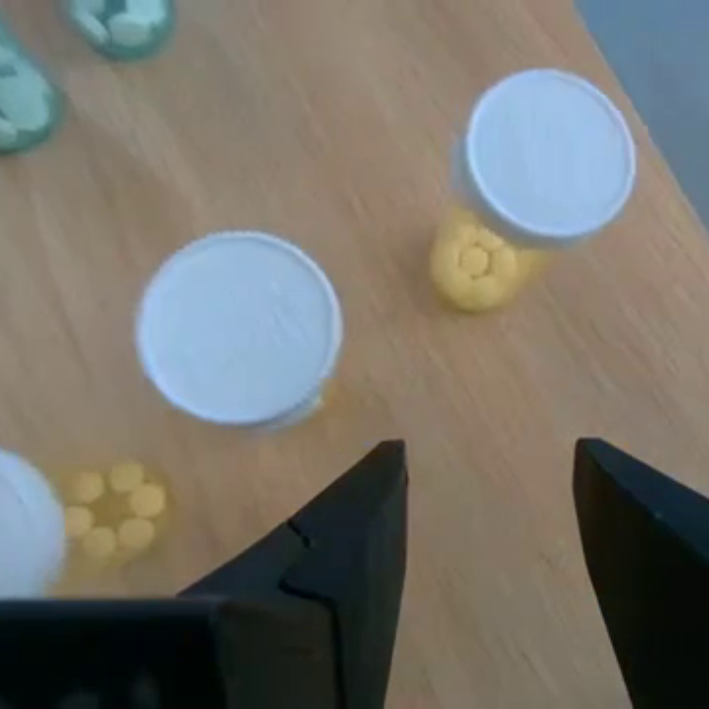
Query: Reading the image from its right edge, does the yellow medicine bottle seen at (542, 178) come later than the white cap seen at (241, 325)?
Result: no
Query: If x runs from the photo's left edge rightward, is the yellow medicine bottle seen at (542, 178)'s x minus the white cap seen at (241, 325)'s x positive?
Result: yes
